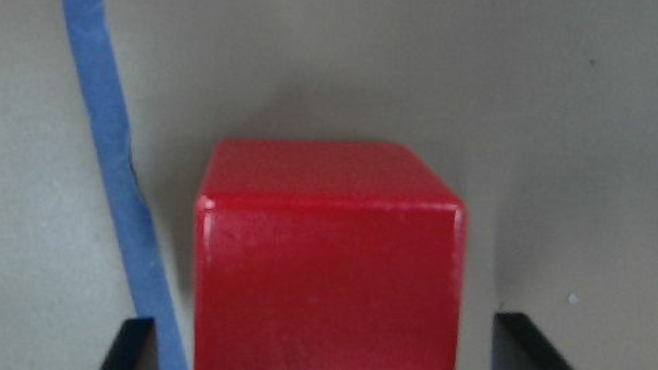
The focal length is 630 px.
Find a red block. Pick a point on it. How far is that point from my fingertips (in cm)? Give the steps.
Where the fingertips would meet: at (321, 336), depth ≈ 16.0 cm
Red block: at (331, 243), depth ≈ 11.3 cm
Ahead = object depth - fingertip depth = 11.3 - 16.0 = -4.7 cm
Right of the fingertips ≈ -0.2 cm
Down from the fingertips ≈ -3.4 cm
Distance = sqrt(ahead^2 + right^2 + down^2) = sqrt((-4.7)^2 + (-0.2)^2 + (-3.4)^2) = 5.8 cm
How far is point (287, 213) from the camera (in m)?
0.112
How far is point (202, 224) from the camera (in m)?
0.113
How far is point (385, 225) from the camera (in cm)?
11.2
